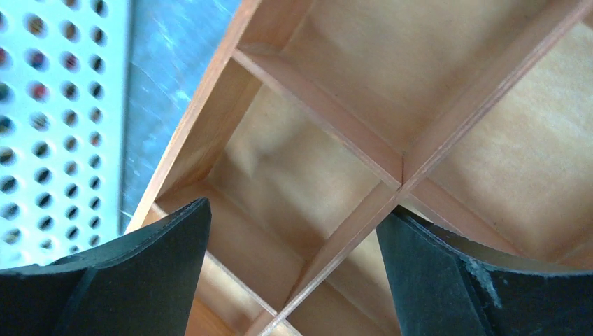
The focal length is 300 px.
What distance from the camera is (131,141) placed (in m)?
0.208

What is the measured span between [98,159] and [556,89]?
25.4 cm

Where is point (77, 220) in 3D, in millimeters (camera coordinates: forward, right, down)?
(215, -156, 37)

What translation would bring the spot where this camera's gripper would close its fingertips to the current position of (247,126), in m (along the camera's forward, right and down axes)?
(0.011, -0.023, -0.039)

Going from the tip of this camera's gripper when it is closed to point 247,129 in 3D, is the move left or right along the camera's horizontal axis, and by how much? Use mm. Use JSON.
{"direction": "left", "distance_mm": 24}

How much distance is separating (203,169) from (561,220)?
0.169 metres

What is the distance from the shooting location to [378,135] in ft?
0.460

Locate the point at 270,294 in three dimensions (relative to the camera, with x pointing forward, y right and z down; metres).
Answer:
(0.146, -0.012, 0.061)

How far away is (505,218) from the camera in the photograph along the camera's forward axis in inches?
5.26

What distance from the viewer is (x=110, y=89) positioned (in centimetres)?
18.8

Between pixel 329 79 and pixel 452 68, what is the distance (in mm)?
52

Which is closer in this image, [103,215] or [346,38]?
[346,38]

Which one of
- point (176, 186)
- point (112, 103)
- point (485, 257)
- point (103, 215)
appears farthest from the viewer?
point (103, 215)

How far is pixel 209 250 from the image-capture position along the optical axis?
144 mm

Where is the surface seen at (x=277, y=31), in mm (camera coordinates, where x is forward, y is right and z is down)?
(127, -7, -58)

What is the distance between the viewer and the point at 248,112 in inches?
6.22

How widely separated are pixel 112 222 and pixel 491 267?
0.811 feet

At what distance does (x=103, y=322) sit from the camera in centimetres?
6.7

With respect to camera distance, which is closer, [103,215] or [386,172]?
[386,172]

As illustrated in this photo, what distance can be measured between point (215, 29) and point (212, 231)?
11.0 centimetres

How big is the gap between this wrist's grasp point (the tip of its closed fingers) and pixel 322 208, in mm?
21

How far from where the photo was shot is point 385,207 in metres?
0.118

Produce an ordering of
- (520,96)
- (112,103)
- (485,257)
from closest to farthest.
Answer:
(485,257) → (520,96) → (112,103)

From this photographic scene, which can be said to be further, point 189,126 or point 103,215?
point 103,215

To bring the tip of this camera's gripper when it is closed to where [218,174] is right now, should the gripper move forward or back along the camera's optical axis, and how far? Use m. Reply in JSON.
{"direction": "forward", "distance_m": 0.025}

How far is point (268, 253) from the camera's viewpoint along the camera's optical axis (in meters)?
0.163

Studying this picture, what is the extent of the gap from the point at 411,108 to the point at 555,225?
3.11 inches
